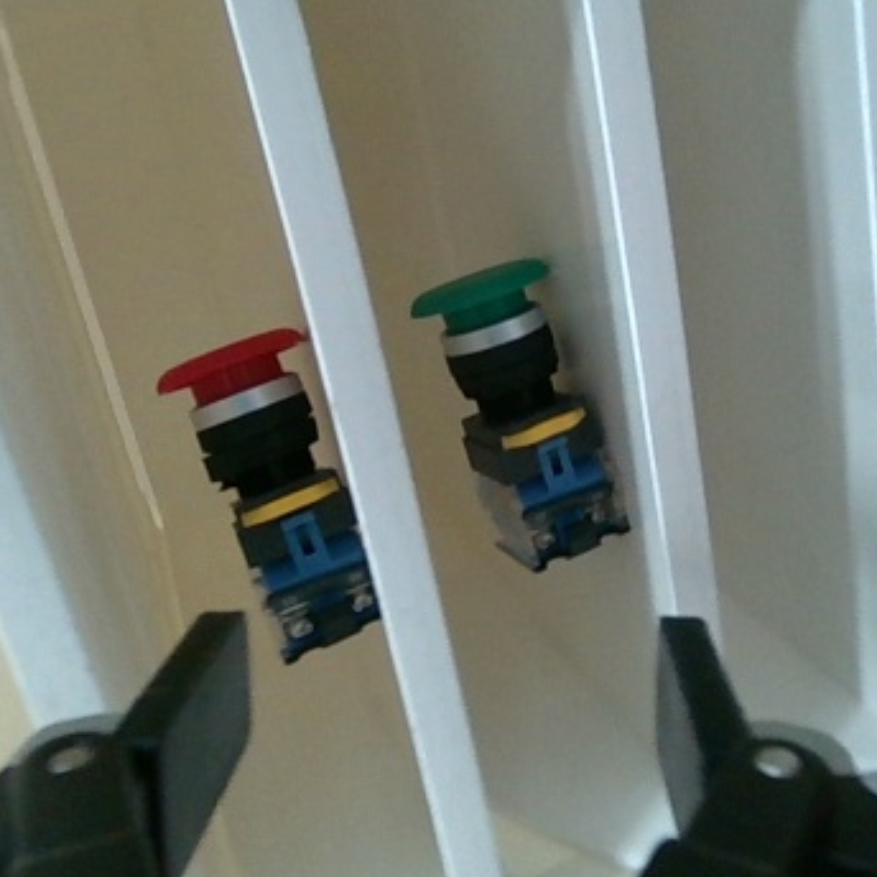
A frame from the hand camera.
Q1. Suppose a toss meant for the red-capped button at (238,365) hit the green-capped button at (483,297) instead. Did it go wide to the right or left of the target, as seen by the camera?
A1. Right

Q2. Swiping the red-capped button at (238,365) away from the gripper: left or right, from the camera's view?
A2. Left

